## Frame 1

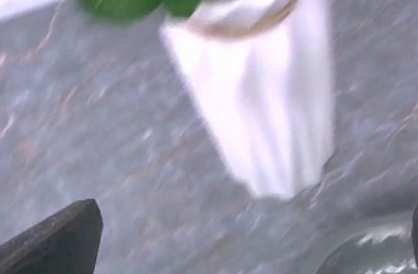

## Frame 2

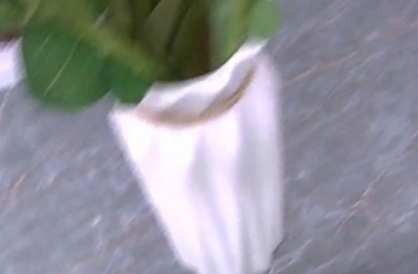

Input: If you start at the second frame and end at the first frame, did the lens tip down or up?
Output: down
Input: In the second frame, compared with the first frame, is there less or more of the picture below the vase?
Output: less
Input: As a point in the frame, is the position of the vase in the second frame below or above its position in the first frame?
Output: below
